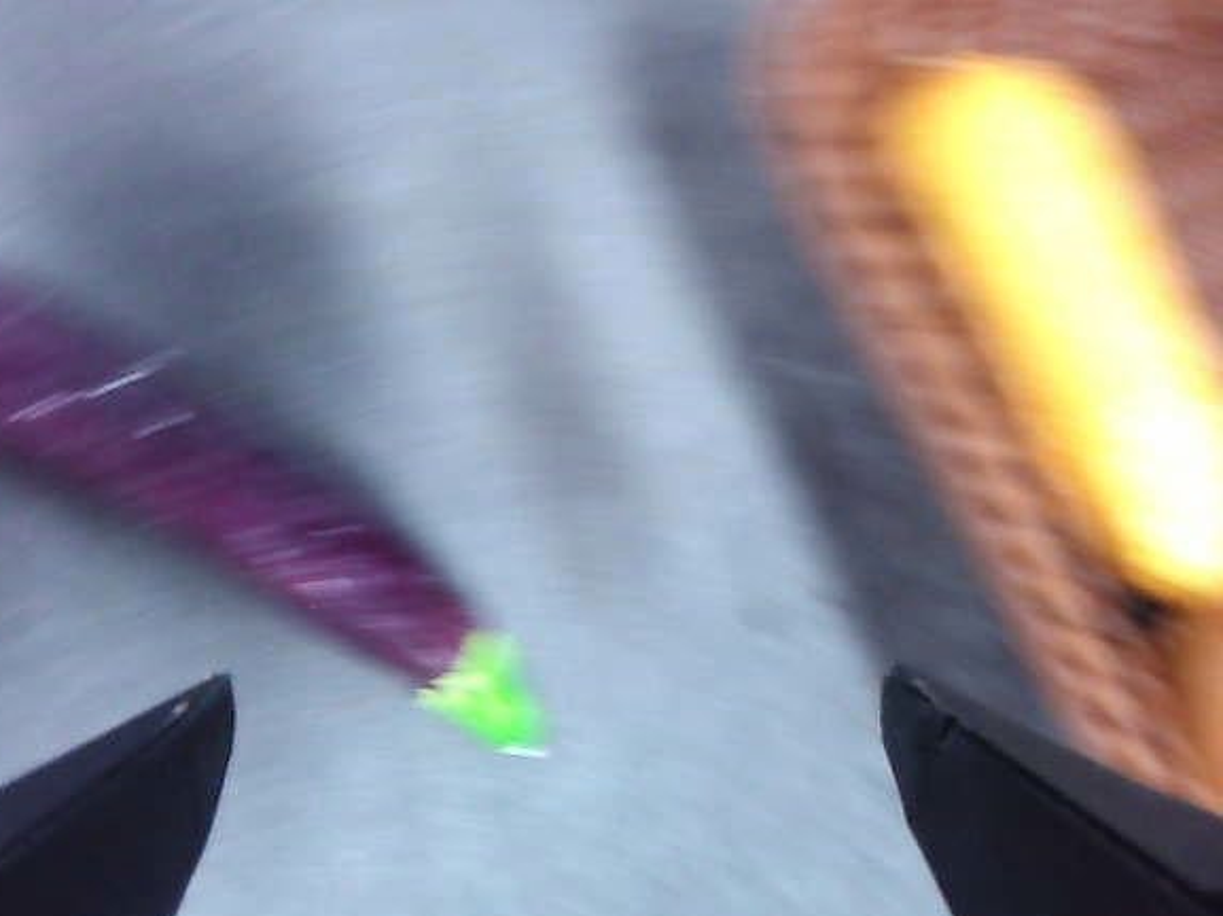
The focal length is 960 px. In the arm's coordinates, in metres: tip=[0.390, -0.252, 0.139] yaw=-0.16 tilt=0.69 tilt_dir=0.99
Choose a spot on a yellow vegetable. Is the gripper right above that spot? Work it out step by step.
Yellow vegetable: at (1022, 183)
Spot straight below the gripper: (406, 733)
Offset right in the picture ≈ 0.127 m
Offset up in the picture ≈ 0.125 m
Picture right, in the arm's axes = (cos(yaw), sin(yaw)) = (cos(-0.16), sin(-0.16)) = (0.987, -0.159)
Picture up, in the arm's axes = (-sin(yaw), cos(yaw)) = (0.159, 0.987)
Move = offset right × picture right + offset up × picture up = 0.127 × (0.987, -0.159) + 0.125 × (0.159, 0.987) = (0.145, 0.103) m
Target = tip + move = (0.390, -0.252) + (0.145, 0.103) = (0.535, -0.149) m
Distance to move = √(0.145² + 0.103²) = 0.178 m
Lined up (within 0.02 m)? 0.178 ≥ 0.02, so no
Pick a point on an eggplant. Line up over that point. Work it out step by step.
Eggplant: at (9, 370)
Spot straight below the gripper: (406, 733)
Offset right in the picture ≈ -0.091 m
Offset up in the picture ≈ 0.072 m
Picture right, in the arm's axes = (cos(yaw), sin(yaw)) = (cos(-0.16), sin(-0.16)) = (0.987, -0.159)
Picture up, in the arm's axes = (-sin(yaw), cos(yaw)) = (0.159, 0.987)
Move = offset right × picture right + offset up × picture up = -0.091 × (0.987, -0.159) + 0.072 × (0.159, 0.987) = (-0.078, 0.086) m
Target = tip + move = (0.390, -0.252) + (-0.078, 0.086) = (0.312, -0.166) m
Distance to move = √((-0.078)² + 0.086²) = 0.116 m
Already lined up (within 0.02 m)? 0.116 ≥ 0.02, so no
